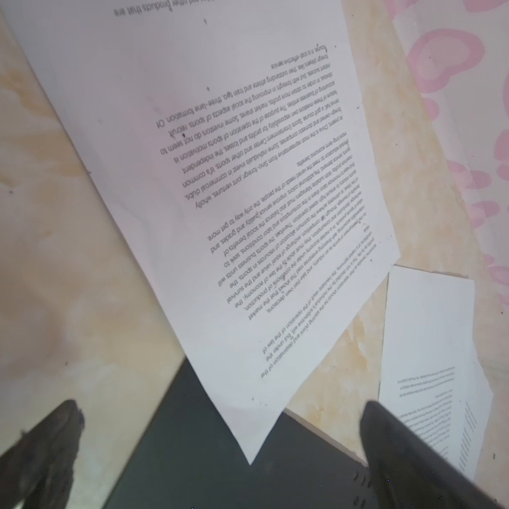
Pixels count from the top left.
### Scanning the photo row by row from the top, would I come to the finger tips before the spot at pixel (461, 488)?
Yes.

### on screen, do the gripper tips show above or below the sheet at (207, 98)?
Below.

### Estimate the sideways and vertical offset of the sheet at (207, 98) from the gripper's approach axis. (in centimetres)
Left 0.3 cm and up 8.9 cm.

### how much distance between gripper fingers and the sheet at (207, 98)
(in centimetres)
Around 13.4 cm.

